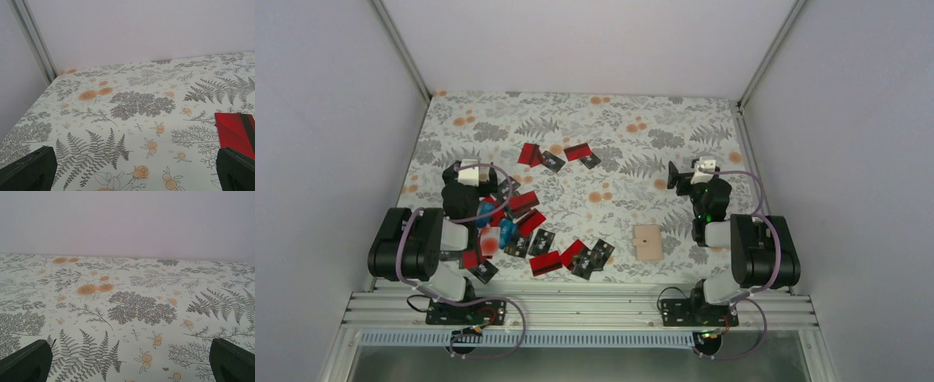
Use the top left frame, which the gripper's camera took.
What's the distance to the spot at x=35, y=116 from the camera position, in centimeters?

I'd estimate 34.8 cm.

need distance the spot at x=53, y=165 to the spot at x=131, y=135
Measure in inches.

Just about 7.0 in.

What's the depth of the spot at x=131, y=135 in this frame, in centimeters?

Approximately 26.7 cm.

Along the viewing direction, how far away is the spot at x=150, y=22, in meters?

Maybe 0.427 m.

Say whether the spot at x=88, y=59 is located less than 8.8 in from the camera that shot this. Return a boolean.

False

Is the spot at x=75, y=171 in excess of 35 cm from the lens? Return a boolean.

False

